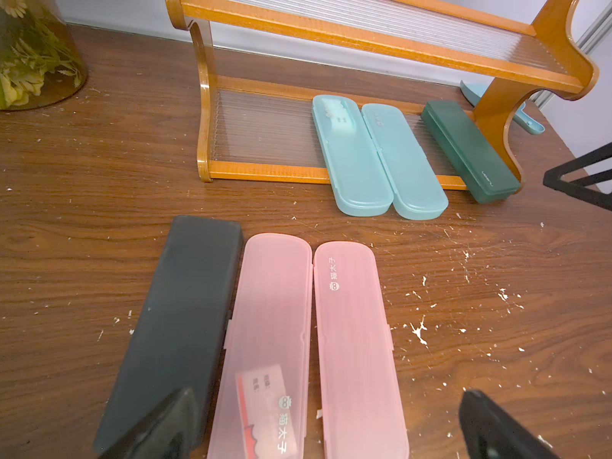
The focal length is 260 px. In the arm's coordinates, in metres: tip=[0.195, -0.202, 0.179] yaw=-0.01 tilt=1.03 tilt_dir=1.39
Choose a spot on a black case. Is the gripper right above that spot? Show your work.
Black case: pixel (190, 318)
Spot straight below the gripper: (290, 404)
Gap right in the picture ≈ -0.093 m
Gap up in the picture ≈ 0.061 m
Picture right, in the arm's axes = (cos(yaw), sin(yaw)) = (cos(-0.01), sin(-0.01)) = (1.000, -0.010)
Picture up, in the arm's axes = (-sin(yaw), cos(yaw)) = (0.010, 1.000)
Move = gap right × picture right + gap up × picture up = -0.093 × (1.000, -0.010) + 0.061 × (0.010, 1.000) = (-0.092, 0.062) m
New position = tip + move = (0.195, -0.202) + (-0.092, 0.062) = (0.103, -0.140) m
Length of the move = √((-0.092)² + 0.062²) = 0.111 m
Lined up (within 0.02 m)? 0.111 ≥ 0.02, so no
